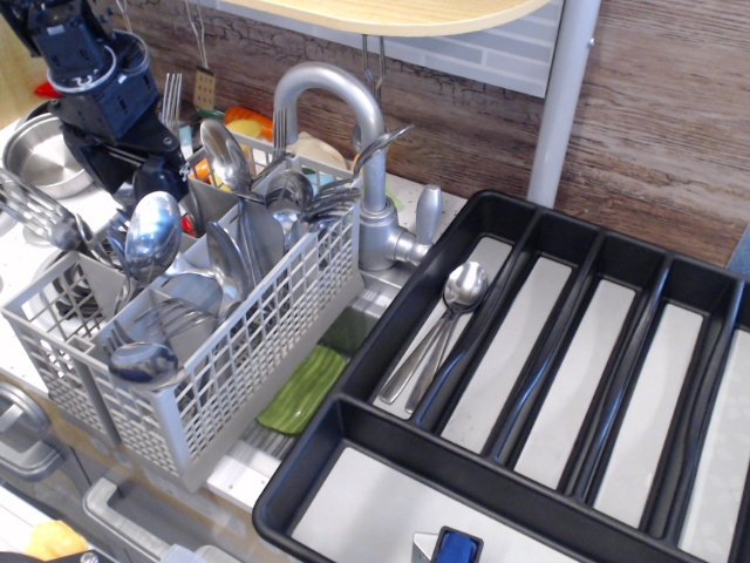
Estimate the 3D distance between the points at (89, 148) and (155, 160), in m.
0.057
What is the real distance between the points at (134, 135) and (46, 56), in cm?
6.8
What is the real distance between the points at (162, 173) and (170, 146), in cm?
2.5
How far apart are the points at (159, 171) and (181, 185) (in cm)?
4.0
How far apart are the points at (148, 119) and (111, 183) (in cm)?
7.8
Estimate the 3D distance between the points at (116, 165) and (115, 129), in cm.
7.3
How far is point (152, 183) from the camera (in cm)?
45.8
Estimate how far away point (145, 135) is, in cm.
44.2
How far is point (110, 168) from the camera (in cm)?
50.0
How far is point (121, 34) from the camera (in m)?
0.431
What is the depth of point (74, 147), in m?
0.471
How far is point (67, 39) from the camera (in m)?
0.387
